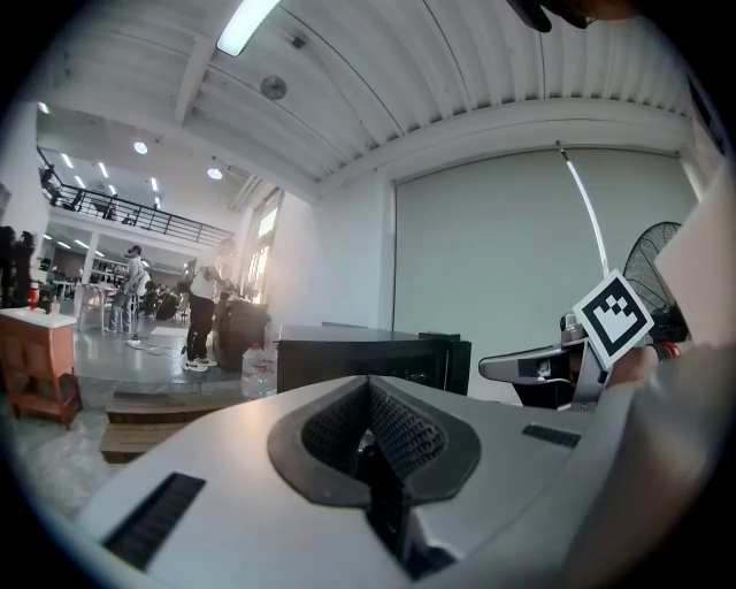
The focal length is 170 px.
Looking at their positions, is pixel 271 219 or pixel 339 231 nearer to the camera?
pixel 339 231

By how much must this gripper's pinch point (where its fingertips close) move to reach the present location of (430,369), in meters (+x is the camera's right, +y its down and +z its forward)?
(0.157, 0.149, 0.304)

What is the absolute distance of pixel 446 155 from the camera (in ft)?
4.96

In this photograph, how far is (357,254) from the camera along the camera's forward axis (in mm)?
1772

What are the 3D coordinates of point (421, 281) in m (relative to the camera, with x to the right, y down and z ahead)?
(0.512, -0.098, 1.585)

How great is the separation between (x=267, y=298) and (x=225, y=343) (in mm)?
1231

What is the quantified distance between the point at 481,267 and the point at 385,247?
34.83 inches

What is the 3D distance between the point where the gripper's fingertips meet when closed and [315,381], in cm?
21.9

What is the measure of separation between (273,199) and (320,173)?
362.4cm

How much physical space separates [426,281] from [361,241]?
76.9cm

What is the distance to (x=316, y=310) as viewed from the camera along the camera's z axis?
2011 mm

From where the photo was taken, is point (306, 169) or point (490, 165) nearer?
point (490, 165)

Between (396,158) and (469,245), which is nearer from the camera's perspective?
(469,245)

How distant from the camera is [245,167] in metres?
1.60

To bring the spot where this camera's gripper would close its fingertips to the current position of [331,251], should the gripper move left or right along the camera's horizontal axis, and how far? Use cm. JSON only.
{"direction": "left", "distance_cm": 42.3}

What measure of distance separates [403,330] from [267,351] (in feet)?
4.66

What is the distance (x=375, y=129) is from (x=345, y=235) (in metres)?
1.27

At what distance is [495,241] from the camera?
4.129 feet

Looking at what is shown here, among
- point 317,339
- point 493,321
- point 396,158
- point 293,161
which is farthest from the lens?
point 293,161

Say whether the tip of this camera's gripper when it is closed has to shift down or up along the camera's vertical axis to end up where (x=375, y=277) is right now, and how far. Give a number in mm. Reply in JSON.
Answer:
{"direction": "up", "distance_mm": 181}

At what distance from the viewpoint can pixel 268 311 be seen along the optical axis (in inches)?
110.62

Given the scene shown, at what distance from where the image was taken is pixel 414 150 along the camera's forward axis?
157.4 centimetres

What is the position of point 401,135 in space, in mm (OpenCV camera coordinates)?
(403, -1787, 1572)

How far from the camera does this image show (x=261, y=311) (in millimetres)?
2102

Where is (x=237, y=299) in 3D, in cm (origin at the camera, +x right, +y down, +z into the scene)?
(-159.1, 9.8, 186.7)

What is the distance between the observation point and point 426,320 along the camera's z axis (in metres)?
1.50

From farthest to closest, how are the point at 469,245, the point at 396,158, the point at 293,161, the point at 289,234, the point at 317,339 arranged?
the point at 289,234, the point at 293,161, the point at 396,158, the point at 469,245, the point at 317,339
